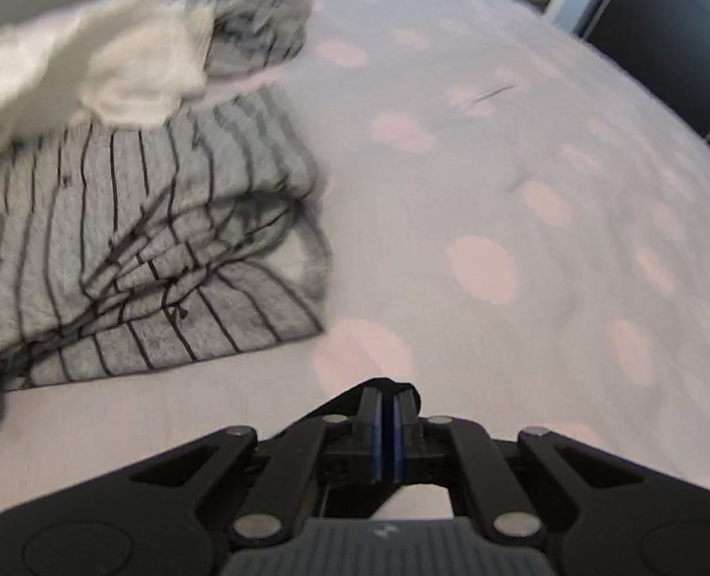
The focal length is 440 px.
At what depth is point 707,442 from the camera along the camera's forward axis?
1.050 feet

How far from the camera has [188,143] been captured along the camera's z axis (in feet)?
1.042

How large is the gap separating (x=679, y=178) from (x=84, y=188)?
86.1 cm

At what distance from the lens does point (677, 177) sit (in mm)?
622

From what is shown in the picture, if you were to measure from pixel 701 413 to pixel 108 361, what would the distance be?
0.520m

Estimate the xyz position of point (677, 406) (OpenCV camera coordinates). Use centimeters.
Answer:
(31.2, 11.6, 33.7)

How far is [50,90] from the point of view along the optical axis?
0.294m

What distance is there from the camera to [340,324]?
303 mm

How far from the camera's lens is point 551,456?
7.6cm

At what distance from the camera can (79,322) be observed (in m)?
0.226

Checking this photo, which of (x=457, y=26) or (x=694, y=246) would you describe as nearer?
(x=694, y=246)

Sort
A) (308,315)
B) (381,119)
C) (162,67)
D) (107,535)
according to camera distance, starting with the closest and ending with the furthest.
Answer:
1. (107,535)
2. (308,315)
3. (162,67)
4. (381,119)

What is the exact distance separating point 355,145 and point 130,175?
0.220 metres

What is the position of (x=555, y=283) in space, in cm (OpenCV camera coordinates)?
(18.6, -0.4, 38.2)

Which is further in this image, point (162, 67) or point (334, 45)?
point (334, 45)

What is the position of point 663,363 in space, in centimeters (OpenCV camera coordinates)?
(31.0, 7.6, 36.4)

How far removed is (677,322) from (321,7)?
688 millimetres

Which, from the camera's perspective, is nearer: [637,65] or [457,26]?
[457,26]

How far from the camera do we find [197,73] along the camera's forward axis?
0.395 m

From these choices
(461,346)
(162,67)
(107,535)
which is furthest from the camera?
(162,67)

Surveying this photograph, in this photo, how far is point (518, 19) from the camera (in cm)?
85.3

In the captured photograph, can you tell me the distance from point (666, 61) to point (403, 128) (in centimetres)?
181.4

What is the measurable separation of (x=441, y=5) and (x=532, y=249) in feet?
2.135
